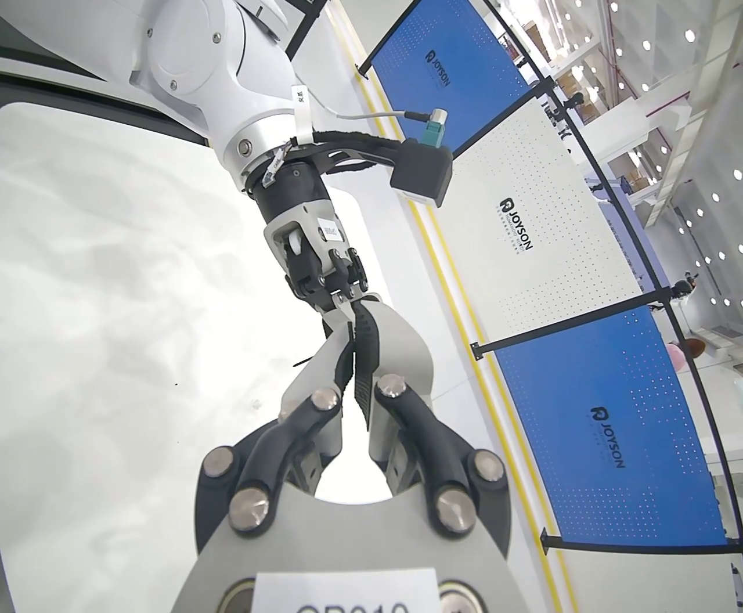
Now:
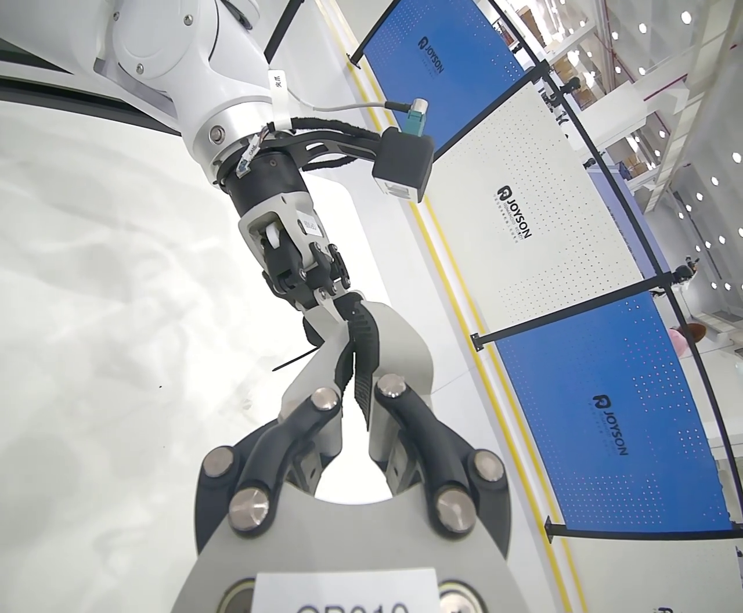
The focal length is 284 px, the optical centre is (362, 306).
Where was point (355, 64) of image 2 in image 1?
[363, 74]
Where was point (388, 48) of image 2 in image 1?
[395, 60]
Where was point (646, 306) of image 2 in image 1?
[645, 320]
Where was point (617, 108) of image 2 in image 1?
[619, 123]
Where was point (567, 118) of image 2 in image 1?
[570, 133]
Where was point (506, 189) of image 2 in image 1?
[508, 201]
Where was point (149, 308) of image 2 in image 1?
[166, 307]
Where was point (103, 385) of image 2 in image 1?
[120, 380]
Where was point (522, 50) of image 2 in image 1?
[527, 64]
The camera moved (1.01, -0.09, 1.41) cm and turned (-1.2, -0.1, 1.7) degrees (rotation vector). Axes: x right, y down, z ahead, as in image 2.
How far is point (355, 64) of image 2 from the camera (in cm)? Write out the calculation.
Match in image 1: (363, 74)
Lens distortion: too large to triangulate
Depth ≈ 200.6 cm
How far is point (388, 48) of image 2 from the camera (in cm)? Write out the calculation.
Match in image 1: (395, 60)
Lens distortion: too large to triangulate
Depth ≈ 184.6 cm
